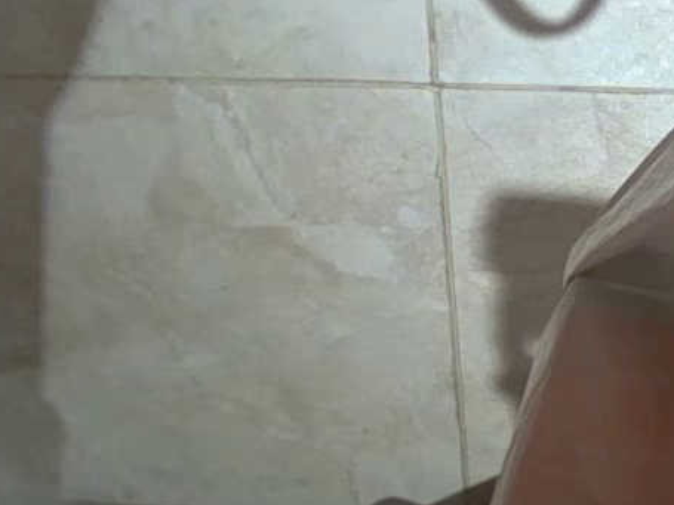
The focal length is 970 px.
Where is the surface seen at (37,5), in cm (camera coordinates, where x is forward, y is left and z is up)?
(41.0, 10.9, 9.4)

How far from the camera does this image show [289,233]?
1.497 ft

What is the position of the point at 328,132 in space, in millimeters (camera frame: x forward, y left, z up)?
(416, 2, 50)

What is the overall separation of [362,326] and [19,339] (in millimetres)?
176

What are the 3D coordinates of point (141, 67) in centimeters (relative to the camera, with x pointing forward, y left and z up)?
(41.7, 7.4, 7.3)

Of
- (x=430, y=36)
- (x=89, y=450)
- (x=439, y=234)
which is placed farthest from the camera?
(x=89, y=450)

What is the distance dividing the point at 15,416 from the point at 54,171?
0.584ft

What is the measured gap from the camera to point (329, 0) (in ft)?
1.241

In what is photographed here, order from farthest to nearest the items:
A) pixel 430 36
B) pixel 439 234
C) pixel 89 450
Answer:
pixel 89 450 > pixel 439 234 > pixel 430 36

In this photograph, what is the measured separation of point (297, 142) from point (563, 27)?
0.124m

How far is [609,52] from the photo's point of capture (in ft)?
1.191

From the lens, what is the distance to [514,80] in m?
0.380

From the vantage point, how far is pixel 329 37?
1.274 feet

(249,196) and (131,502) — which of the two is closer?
(249,196)

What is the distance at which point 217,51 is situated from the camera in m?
0.403

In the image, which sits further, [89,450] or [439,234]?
[89,450]

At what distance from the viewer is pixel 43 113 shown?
442 millimetres

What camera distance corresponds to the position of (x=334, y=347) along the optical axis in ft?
1.634

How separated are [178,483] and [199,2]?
1.012 ft

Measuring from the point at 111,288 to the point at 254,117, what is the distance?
13.1cm

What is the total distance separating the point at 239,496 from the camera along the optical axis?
594mm

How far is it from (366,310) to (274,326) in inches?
1.92
